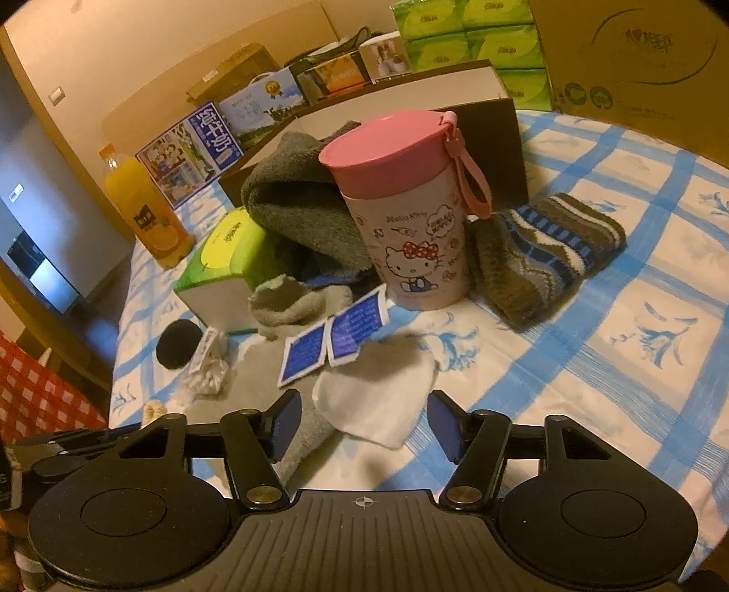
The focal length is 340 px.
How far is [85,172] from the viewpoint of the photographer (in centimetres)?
121.7

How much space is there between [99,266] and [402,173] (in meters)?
3.161

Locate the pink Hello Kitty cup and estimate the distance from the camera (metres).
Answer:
[410, 223], 0.217 metres

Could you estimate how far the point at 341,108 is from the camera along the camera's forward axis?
48.6cm

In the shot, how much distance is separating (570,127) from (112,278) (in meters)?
3.249

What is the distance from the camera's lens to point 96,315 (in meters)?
2.221

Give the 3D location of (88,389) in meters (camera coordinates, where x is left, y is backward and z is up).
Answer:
(1.246, -1.147, -0.340)

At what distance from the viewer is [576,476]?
0.056m

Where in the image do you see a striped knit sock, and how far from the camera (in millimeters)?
(541, 254), 232 millimeters

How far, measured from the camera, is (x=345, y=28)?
4.478 ft

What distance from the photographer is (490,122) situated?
24.6cm

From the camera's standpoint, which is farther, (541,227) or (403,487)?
(541,227)

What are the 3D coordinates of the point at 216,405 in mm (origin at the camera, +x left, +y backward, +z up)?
(132, -280, -82)

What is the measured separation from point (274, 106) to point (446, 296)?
2.793 feet

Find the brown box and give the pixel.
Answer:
[455,105]

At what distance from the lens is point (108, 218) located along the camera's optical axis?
55.79 inches

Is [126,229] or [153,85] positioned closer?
[153,85]

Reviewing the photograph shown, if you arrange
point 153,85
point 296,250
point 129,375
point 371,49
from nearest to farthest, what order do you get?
point 296,250 → point 129,375 → point 371,49 → point 153,85

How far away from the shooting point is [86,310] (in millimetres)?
2366

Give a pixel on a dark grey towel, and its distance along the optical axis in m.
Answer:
(300,210), 0.289 m

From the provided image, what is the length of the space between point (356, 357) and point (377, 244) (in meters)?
0.082
